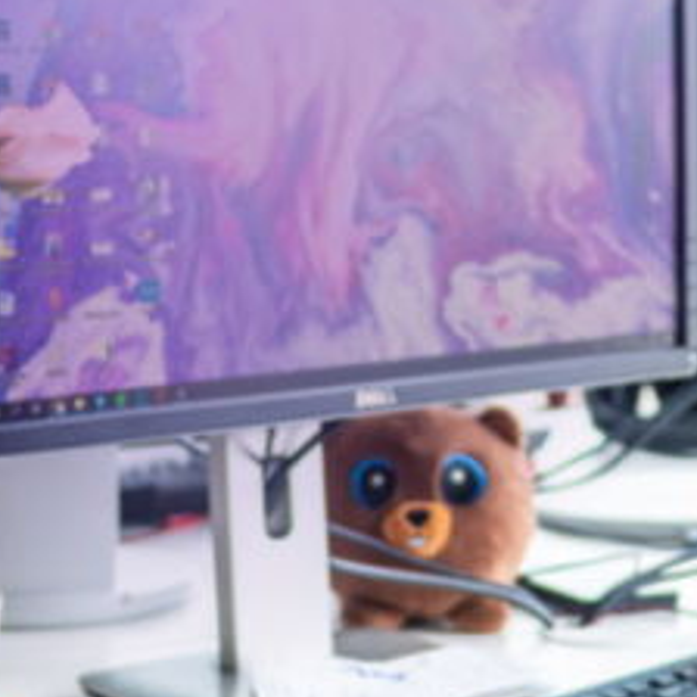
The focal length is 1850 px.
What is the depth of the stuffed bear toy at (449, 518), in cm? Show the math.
Endpoints: (449, 406), (450, 628)
Actual size ≈ 16.4 cm
Size in the image = sqrt((450 - 449)^2 + (628 - 406)^2) = 222 px
Depth = focal length * actual size / size in the image = 1850 * 16.4 / 222 = 136.7 cm
